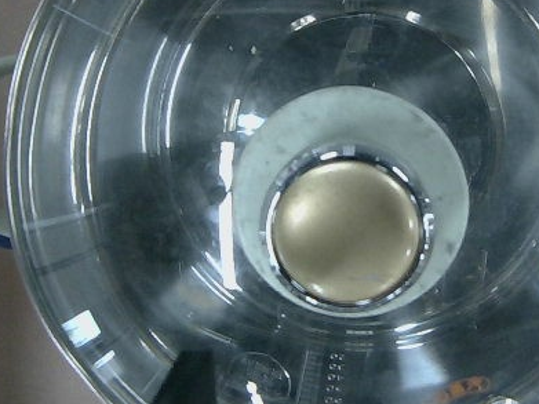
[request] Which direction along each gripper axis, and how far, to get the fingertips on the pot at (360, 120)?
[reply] 1.2 cm to the left, then 5.9 cm up, then 2.6 cm forward
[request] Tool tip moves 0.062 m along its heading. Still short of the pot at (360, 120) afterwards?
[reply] no
